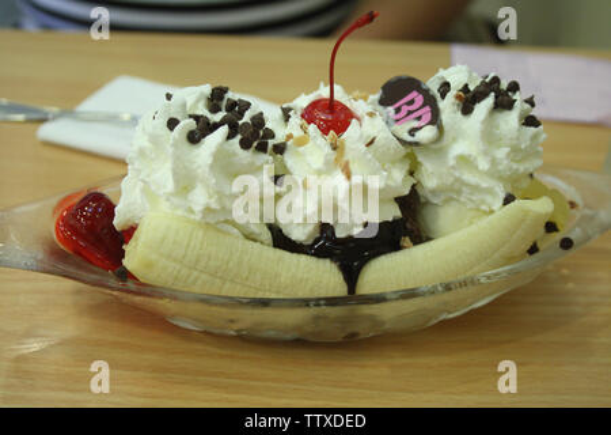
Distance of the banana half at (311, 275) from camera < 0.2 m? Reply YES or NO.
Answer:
NO
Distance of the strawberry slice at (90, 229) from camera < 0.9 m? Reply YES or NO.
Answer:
YES
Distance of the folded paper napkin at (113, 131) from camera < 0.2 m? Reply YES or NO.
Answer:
NO
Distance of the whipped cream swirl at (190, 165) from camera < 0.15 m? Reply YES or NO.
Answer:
NO
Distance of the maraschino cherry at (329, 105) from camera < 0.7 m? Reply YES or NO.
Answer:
YES
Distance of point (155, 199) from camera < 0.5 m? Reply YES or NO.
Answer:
YES
